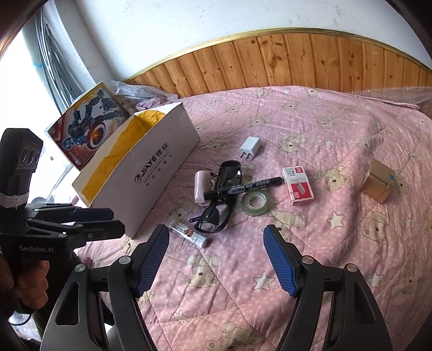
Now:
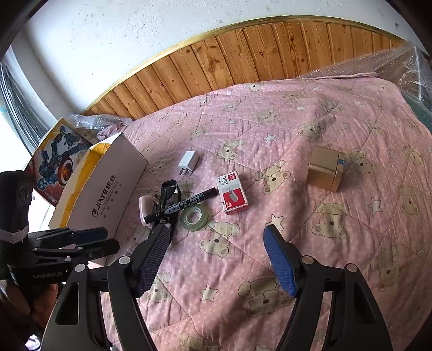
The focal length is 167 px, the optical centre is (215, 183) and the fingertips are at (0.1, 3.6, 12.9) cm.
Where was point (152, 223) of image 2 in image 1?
[208, 201]
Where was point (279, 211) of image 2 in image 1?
[340, 210]
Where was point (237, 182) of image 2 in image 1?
[304, 176]
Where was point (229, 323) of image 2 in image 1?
[284, 313]
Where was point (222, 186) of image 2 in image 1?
[289, 177]
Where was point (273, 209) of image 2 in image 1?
[334, 207]
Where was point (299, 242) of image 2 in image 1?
[352, 240]
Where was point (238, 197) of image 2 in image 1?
[305, 190]
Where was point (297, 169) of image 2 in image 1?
[354, 176]
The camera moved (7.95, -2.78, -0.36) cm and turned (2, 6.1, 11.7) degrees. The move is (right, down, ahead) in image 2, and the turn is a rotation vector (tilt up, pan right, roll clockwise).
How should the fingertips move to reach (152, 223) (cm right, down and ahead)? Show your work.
In image 1: (208, 201)
Lens distortion: too large to triangulate
Estimated depth ≈ 28.1 cm
Right of the camera ≈ -11.5 cm
Down from the camera ≈ 7.4 cm
Offset = (right, down, depth) - fingertips = (-11.5, 7.4, 28.1) - (0.1, 3.6, 12.9) = (-11.6, 3.8, 15.2) cm
Would the fingertips close on that exact spot? no
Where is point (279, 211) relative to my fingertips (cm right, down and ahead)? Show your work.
In image 1: (340, 210)
Lens distortion: too large to triangulate
Estimated depth ≈ 21.1 cm
Right of the camera ≈ 8.6 cm
Down from the camera ≈ 3.9 cm
Offset = (right, down, depth) - fingertips = (8.6, 3.9, 21.1) - (0.1, 3.6, 12.9) = (8.5, 0.3, 8.2) cm
Would the fingertips close on that exact spot? no
